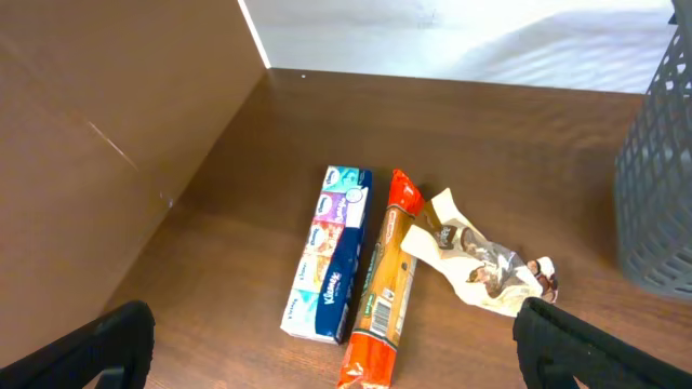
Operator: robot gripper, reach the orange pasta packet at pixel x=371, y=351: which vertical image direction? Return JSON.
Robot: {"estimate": "down"}
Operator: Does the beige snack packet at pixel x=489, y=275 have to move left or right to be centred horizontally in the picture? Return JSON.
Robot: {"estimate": "left"}
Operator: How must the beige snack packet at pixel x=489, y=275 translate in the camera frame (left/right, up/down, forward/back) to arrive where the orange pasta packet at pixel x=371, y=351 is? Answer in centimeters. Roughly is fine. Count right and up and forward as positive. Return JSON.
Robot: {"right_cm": -16, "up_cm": -8, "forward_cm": -5}
